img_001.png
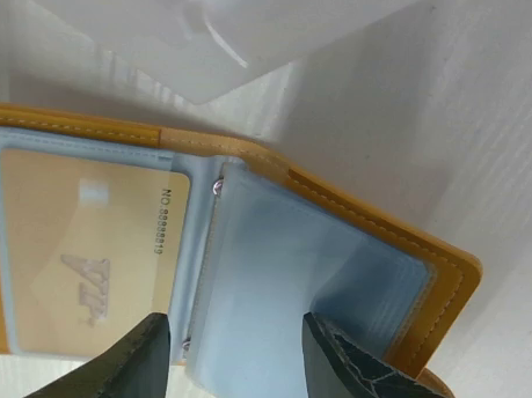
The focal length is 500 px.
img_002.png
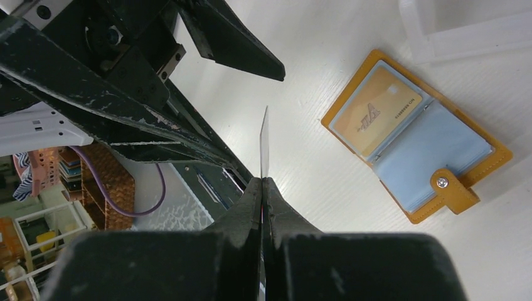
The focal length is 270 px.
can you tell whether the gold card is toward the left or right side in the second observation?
right

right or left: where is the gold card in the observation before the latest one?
left

